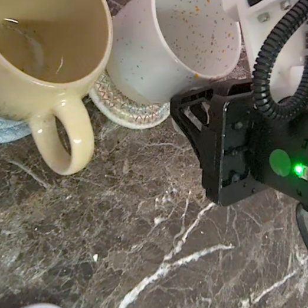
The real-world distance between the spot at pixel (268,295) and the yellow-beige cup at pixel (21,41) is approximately 35.0 centimetres.
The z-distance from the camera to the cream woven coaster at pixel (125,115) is 36.2 centimetres.
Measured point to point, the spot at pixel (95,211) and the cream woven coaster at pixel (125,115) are 8.3 centimetres apart.
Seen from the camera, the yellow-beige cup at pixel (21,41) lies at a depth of 31.5 centimetres.
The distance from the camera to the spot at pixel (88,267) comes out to 33.3 centimetres.
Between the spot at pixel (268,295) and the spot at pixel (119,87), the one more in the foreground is the spot at pixel (119,87).
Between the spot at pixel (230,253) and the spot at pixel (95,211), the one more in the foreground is the spot at pixel (95,211).
